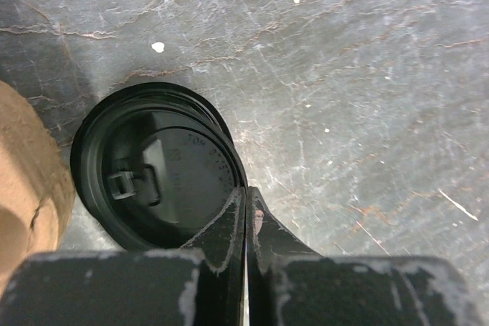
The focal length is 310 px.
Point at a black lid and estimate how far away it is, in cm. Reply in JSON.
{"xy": [156, 167], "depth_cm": 19.4}
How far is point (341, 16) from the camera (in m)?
0.222
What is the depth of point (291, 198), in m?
0.253
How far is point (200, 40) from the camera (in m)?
0.202
